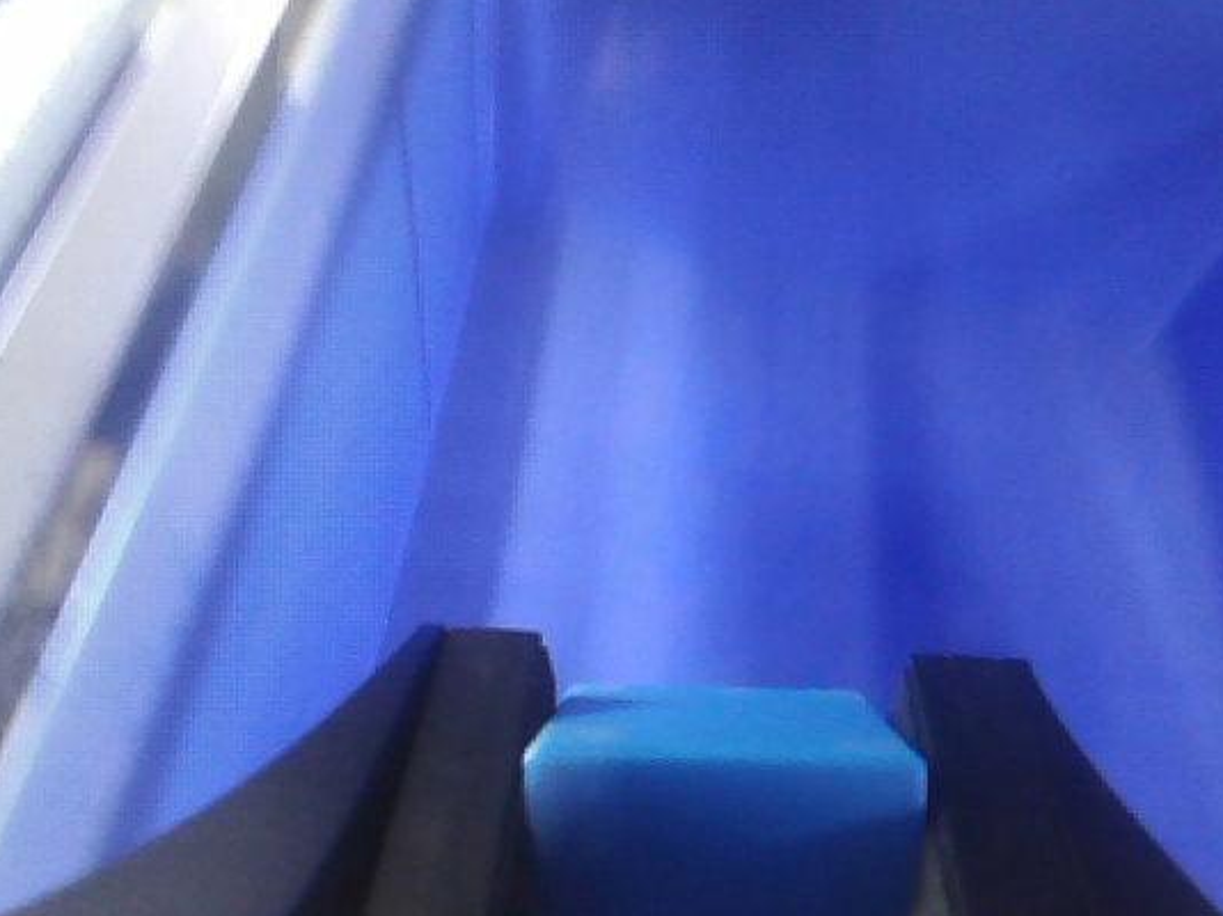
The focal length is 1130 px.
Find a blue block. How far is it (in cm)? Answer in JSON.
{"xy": [727, 830], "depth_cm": 9.4}
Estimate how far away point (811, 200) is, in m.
0.47
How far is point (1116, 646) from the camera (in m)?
0.41
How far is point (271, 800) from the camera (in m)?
0.08
